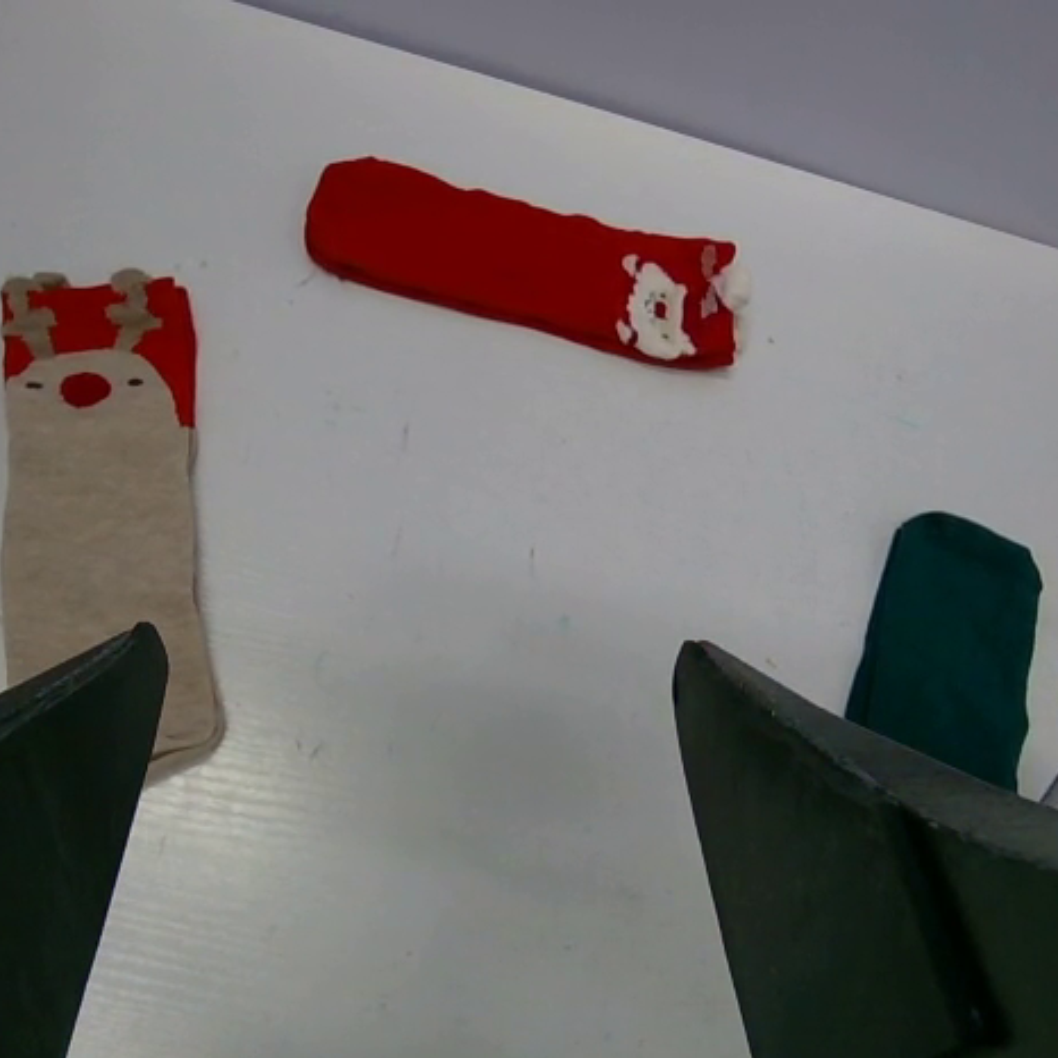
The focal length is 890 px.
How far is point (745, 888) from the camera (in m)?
0.114
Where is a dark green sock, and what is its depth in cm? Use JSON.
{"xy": [943, 670], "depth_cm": 43.9}
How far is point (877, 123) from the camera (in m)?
0.540
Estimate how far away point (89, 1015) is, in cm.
32.0
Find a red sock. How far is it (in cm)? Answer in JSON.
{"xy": [625, 294], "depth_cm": 48.4}
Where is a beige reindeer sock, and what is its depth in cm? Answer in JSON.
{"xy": [96, 357], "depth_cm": 40.4}
